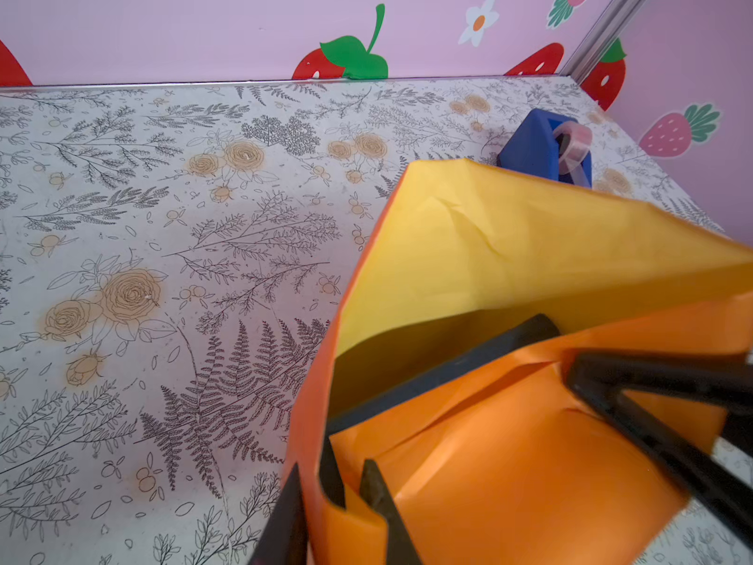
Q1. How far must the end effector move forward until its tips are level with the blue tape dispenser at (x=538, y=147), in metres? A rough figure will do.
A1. 0.30 m.

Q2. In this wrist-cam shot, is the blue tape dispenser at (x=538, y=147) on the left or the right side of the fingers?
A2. Right.

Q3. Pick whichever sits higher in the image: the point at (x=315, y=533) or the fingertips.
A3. The fingertips.

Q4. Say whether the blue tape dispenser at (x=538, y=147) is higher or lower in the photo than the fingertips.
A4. Higher.

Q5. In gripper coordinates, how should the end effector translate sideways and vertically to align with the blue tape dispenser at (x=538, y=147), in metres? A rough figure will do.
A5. 0.21 m to the right, 0.07 m up.

